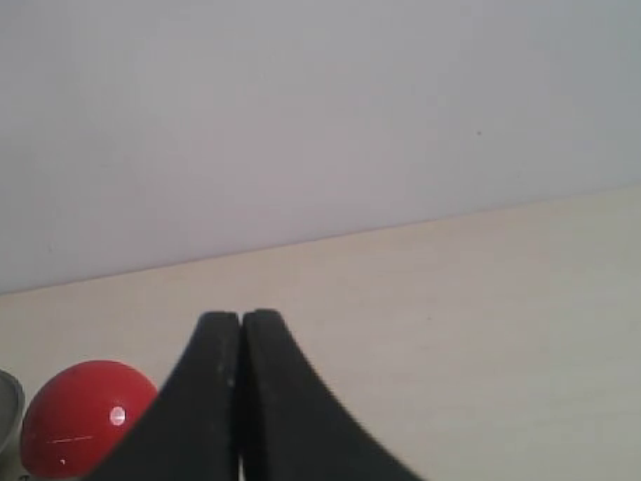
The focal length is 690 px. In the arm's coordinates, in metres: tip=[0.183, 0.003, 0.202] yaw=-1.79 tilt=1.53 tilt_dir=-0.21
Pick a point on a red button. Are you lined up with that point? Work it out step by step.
Red button: pixel (90, 403)
Where the gripper would land, going straight down: below the image
Offset right in the image ≈ -0.132 m
Offset up in the image ≈ 0.231 m
Image right, in the arm's axes = (cos(yaw), sin(yaw)) = (cos(-1.79), sin(-1.79)) = (-0.217, -0.976)
Image up, in the arm's axes = (-sin(yaw), cos(yaw)) = (0.976, -0.217)
Move = offset right × image right + offset up × image up = -0.132 × (-0.217, -0.976) + 0.231 × (0.976, -0.217) = (0.254, 0.079) m
Goal = tip + move = (0.183, 0.003) + (0.254, 0.079) = (0.437, 0.082) m
Length of the move = √(0.254² + 0.079²) = 0.266 m
Lined up (within 0.02 m)? 0.266 ≥ 0.02, so no
